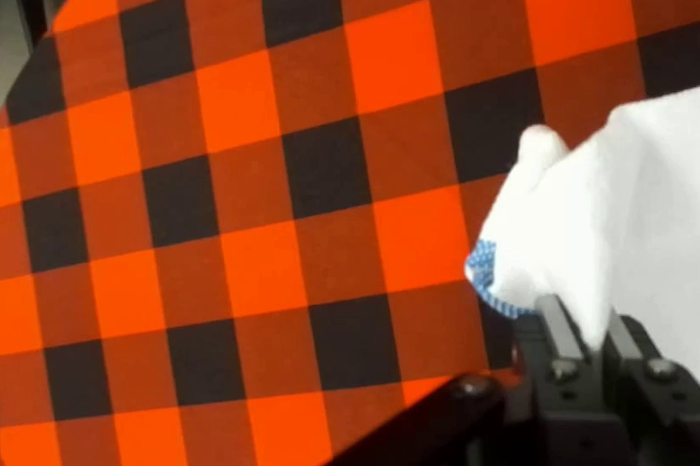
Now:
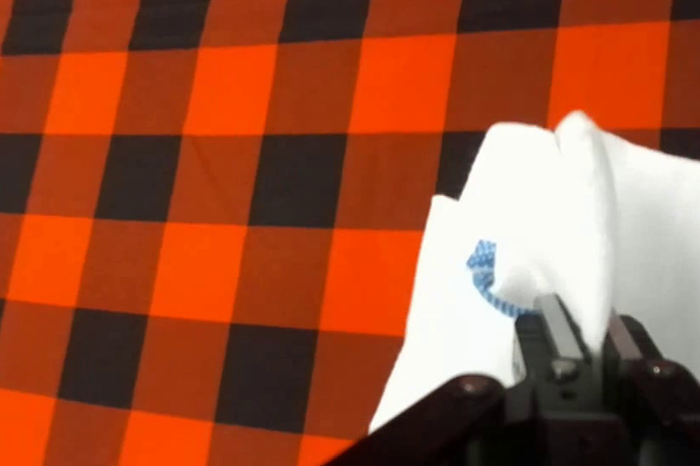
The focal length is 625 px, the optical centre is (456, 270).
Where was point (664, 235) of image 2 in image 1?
out of view
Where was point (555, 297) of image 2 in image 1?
moved
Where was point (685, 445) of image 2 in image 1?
on the gripper
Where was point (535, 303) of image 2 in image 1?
moved
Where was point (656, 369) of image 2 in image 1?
on the gripper
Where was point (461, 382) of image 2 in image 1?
on the gripper
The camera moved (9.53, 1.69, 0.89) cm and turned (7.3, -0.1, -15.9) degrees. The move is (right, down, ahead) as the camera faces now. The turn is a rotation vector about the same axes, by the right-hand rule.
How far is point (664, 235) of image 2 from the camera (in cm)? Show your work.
Match in image 1: out of view, so can't triangulate
Depth by eye ~ 18.8 cm
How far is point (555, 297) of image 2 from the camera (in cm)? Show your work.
Match in image 1: it moved, so can't triangulate
Depth by eye ~ 16.9 cm
